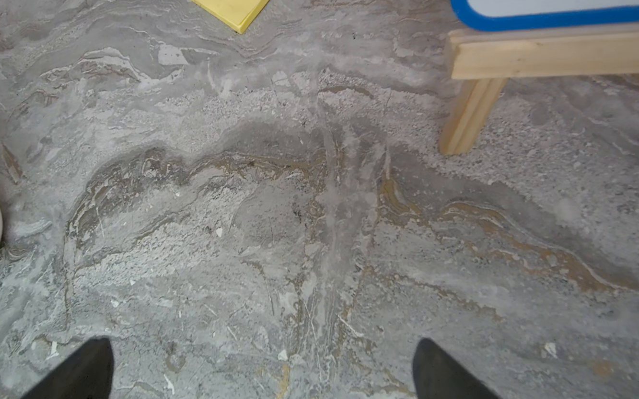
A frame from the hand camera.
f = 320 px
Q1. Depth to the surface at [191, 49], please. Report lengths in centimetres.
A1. 27.2 cm

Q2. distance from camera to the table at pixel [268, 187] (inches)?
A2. 9.3 in

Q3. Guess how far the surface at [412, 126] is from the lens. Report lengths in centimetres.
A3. 23.5 cm

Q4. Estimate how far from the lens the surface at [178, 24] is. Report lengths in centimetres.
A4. 28.1 cm

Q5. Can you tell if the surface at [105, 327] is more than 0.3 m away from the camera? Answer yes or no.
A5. no

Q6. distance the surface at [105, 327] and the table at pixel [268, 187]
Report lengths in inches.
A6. 6.2 in

